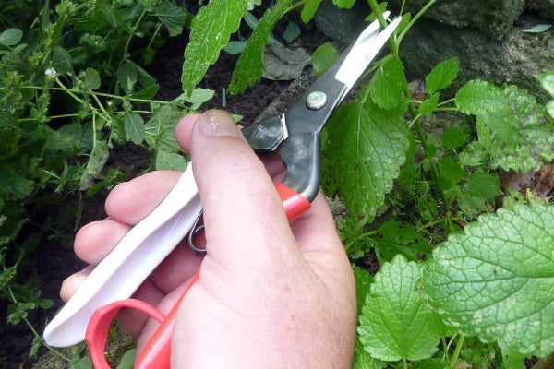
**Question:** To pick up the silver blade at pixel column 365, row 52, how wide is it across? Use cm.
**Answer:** 1.0 cm

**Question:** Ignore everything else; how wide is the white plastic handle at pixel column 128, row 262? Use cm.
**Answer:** 1.8 cm

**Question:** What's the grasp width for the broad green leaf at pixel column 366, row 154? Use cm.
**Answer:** 3.5 cm

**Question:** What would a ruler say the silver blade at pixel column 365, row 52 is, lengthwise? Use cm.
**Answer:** 3.5 cm

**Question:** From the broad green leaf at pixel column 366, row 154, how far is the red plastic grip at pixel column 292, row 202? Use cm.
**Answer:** 5.6 cm

